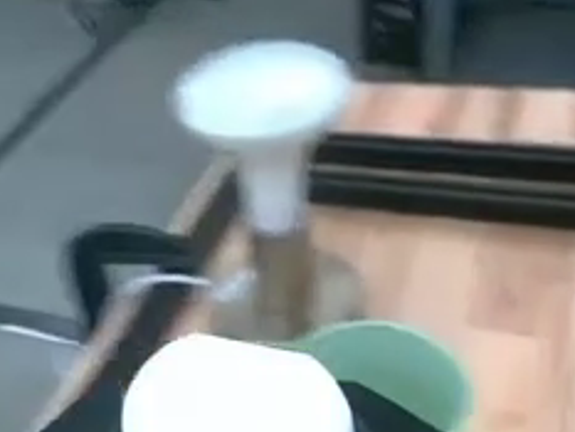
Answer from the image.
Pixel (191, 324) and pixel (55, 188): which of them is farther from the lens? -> Pixel (55, 188)
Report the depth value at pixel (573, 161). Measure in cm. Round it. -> 61 cm
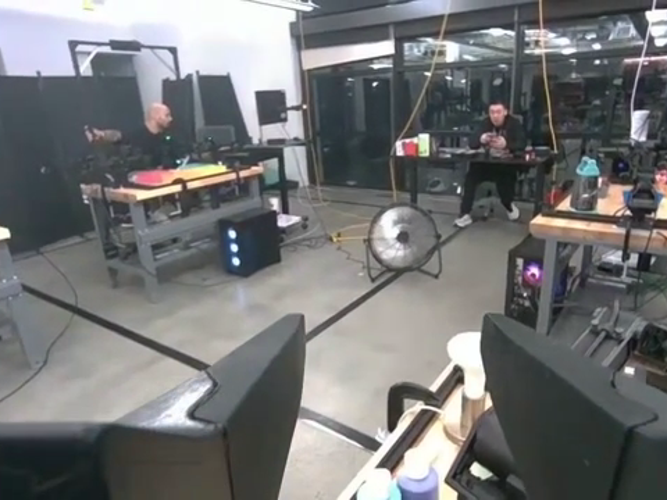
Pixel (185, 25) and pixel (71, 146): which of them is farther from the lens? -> Pixel (185, 25)
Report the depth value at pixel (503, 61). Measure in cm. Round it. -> 480 cm
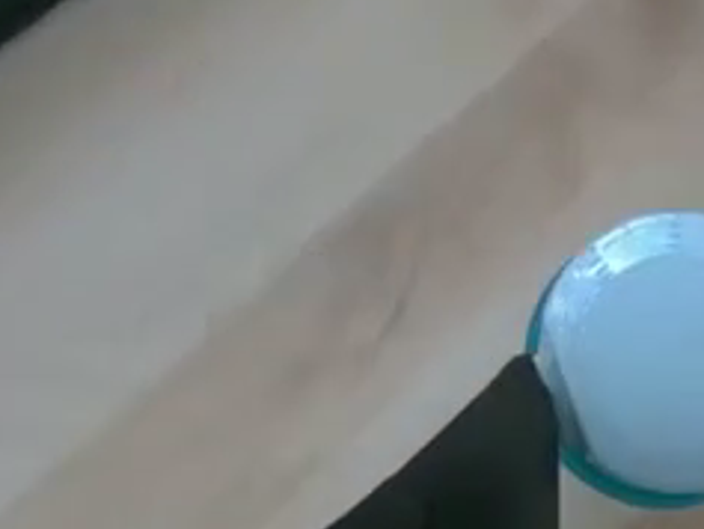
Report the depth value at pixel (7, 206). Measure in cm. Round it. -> 26 cm
